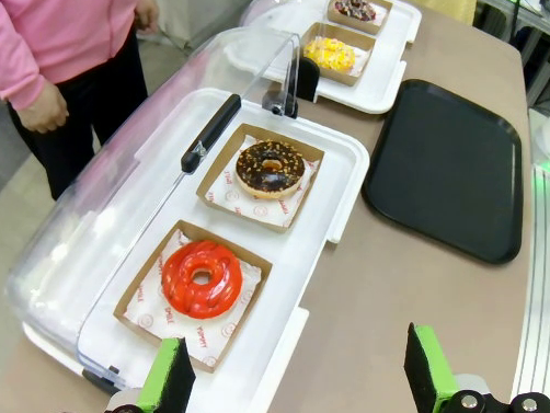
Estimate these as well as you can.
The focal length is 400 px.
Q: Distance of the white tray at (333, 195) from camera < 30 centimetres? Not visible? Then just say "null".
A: No.
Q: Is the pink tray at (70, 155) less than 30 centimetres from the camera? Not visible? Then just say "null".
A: null
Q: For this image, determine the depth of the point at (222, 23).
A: 214.8 centimetres or so.
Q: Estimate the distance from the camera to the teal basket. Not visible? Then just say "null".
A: null
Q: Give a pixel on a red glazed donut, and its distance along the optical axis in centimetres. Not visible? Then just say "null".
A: (203, 277), 44.4 centimetres
